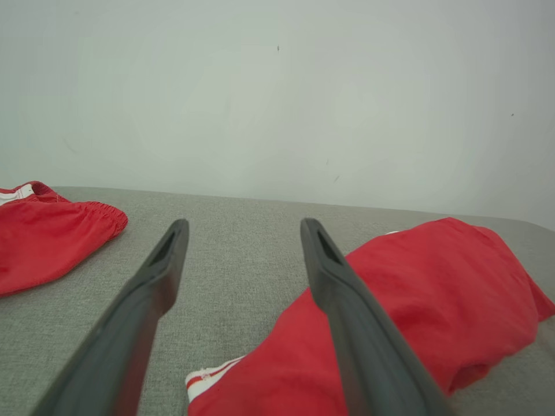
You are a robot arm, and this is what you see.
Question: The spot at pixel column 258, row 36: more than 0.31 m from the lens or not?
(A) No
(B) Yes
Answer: B

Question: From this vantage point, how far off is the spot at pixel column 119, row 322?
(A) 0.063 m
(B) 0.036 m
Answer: A

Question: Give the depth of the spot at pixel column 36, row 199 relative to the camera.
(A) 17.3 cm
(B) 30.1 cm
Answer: B

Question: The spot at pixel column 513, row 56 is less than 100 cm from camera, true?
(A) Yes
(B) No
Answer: A

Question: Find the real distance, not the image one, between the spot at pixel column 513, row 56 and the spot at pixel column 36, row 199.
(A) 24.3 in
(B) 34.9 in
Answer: B

